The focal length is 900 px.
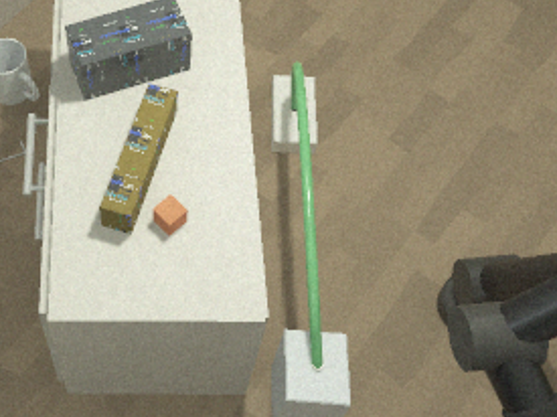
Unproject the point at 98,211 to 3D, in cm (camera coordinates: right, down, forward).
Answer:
(-20.7, 0.5, 103.1)

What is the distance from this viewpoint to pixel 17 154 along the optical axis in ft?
4.448

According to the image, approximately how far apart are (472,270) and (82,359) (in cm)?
50.2

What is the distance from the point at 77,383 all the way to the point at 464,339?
488 millimetres

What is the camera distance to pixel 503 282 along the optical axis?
3.786ft

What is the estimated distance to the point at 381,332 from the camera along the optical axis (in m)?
1.304

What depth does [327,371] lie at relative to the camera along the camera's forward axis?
1.114 meters

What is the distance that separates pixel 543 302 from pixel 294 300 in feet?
1.398

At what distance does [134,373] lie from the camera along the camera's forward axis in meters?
1.138

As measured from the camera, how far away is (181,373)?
45.09 inches

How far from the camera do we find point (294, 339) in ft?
3.697

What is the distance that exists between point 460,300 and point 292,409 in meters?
0.280

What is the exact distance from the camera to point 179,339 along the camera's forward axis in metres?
1.033

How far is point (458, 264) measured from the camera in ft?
4.102

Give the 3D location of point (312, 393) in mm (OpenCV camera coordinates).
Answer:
(34, 213, 1099)

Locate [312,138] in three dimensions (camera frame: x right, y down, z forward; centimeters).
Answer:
(4.8, -10.6, 139.7)
